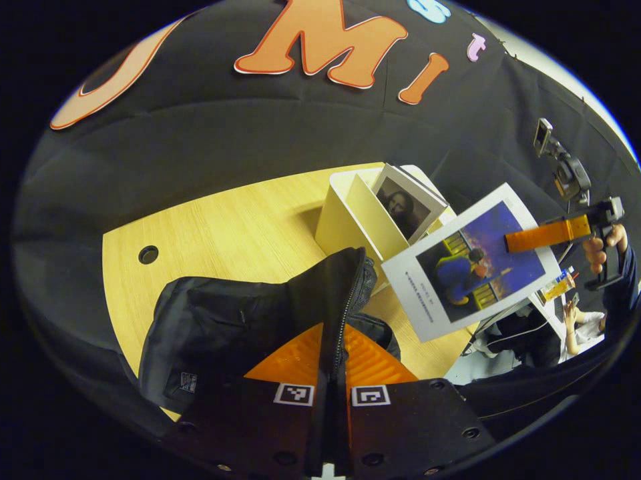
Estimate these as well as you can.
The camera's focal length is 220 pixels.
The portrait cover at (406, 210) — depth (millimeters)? 434
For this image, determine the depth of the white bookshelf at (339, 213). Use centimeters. 43.3
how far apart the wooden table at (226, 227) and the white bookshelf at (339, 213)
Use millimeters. 293
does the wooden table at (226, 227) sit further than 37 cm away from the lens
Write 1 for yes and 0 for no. 1
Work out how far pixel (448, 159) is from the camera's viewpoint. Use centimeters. 108.7
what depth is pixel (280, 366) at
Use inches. 3.3
